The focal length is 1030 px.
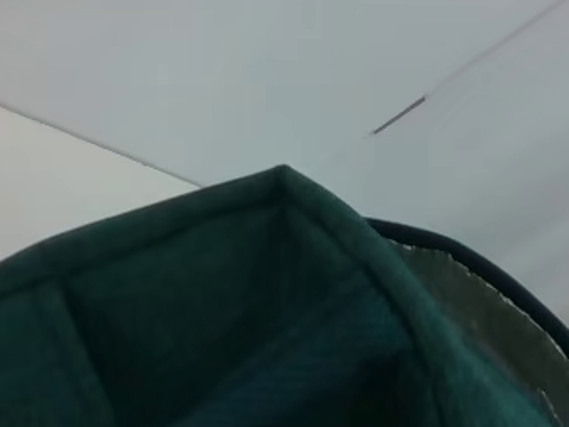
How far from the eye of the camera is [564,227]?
3.715 feet

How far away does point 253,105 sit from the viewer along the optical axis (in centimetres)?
63.2

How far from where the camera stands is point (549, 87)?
0.787m

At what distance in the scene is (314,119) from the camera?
0.679 m

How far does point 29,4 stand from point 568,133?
1.796 feet

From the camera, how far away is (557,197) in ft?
3.385

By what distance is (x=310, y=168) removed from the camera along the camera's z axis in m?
0.751

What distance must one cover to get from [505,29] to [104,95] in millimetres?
268

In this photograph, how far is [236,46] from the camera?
56.4cm

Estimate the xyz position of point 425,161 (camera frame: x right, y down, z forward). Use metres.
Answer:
(0.110, -0.040, 0.815)

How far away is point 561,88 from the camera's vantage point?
79.9cm

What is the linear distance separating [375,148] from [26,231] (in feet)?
1.064

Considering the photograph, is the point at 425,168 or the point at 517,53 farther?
the point at 425,168

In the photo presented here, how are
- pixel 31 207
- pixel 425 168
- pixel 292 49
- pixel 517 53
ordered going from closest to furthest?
1. pixel 31 207
2. pixel 292 49
3. pixel 517 53
4. pixel 425 168

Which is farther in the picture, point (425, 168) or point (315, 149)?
point (425, 168)

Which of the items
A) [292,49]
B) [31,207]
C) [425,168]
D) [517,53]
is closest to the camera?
[31,207]

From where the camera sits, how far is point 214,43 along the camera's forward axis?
55.5 centimetres

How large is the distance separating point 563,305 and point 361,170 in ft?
2.569

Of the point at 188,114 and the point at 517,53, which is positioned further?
the point at 517,53

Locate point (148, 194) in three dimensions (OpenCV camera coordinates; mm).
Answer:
(-85, -12, 646)

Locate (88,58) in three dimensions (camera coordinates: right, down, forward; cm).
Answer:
(-9.8, -7.8, 52.3)

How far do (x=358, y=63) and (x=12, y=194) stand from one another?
0.234 meters

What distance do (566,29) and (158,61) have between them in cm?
30.6
